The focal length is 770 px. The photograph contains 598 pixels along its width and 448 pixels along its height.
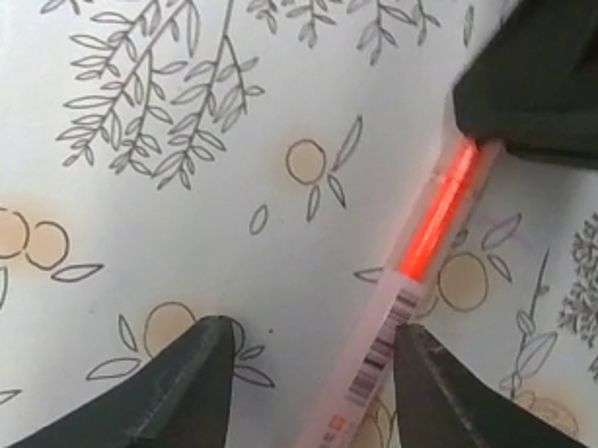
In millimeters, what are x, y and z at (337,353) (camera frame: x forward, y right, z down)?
(157, 8, 27)

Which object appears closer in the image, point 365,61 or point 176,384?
point 176,384

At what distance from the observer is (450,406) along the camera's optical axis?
97 millimetres

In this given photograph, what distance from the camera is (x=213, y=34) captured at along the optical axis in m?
0.145

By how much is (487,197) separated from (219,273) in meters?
0.058

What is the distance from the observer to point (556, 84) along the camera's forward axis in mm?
117

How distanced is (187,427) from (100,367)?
2.01 inches

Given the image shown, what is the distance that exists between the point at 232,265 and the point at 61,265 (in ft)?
0.107

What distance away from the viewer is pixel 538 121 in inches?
4.68

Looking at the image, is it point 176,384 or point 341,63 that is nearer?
point 176,384

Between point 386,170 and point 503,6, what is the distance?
0.133 ft

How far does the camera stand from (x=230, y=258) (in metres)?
0.151

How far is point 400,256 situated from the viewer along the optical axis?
0.512 feet

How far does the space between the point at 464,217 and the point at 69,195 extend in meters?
0.079

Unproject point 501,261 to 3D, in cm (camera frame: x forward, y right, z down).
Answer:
(16.1, 4.3, 0.8)

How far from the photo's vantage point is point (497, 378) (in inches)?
6.47

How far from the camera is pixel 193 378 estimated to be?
4.35 inches

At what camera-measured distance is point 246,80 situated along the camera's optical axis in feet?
0.484

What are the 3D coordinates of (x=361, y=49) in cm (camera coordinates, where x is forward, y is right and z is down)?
(15.0, 1.2, -3.4)
